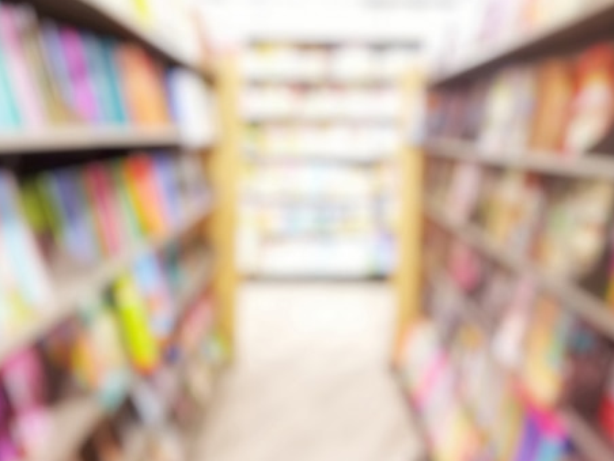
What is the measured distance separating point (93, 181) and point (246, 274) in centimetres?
379

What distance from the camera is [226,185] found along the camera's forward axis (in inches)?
127

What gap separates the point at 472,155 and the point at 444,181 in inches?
26.6

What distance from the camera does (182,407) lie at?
2.45 m

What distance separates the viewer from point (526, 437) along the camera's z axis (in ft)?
5.45

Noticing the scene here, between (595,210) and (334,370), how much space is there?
217cm

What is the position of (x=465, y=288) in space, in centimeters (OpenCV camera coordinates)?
(67, 25, 245)

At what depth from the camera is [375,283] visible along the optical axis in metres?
5.35

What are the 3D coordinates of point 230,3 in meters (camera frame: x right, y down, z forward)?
(-0.68, -2.03, 5.18)

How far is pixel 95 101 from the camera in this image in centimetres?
157

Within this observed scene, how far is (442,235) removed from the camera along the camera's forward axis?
9.80 feet

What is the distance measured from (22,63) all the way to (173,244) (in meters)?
1.50

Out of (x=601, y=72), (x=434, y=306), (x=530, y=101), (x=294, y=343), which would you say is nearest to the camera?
(x=601, y=72)

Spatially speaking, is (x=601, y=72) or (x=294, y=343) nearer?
(x=601, y=72)

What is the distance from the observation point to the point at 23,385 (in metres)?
1.34

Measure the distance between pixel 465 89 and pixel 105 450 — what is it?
2201 millimetres

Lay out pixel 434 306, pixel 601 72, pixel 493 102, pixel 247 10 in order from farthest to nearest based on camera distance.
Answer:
pixel 247 10 > pixel 434 306 > pixel 493 102 > pixel 601 72

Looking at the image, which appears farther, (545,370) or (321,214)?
(321,214)

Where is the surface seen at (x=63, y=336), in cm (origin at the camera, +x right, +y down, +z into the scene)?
(-63, 27, 152)

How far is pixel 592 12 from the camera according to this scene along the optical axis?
125 centimetres

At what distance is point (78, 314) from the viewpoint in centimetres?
155

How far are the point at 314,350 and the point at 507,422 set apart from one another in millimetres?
1922

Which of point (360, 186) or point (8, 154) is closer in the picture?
point (8, 154)
